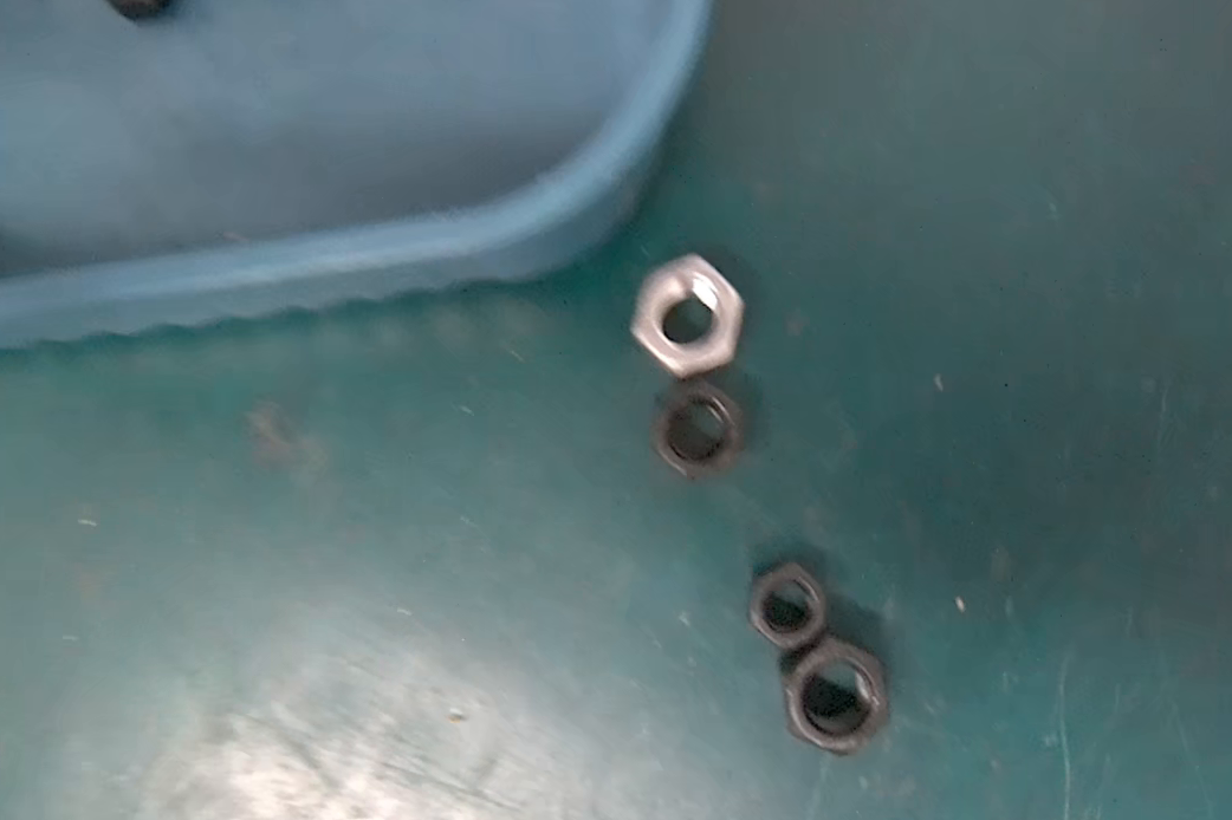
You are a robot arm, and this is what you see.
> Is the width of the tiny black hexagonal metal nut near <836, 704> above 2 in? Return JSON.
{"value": false}
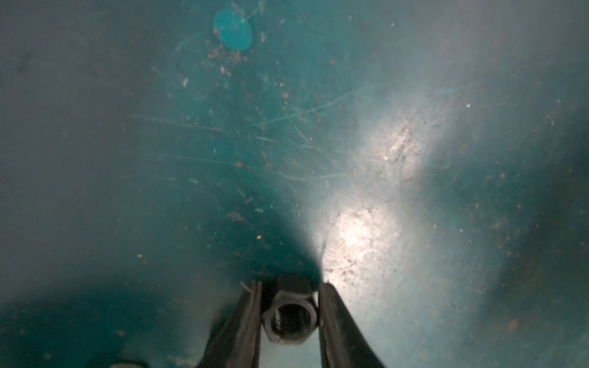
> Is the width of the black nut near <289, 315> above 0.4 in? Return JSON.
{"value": true}
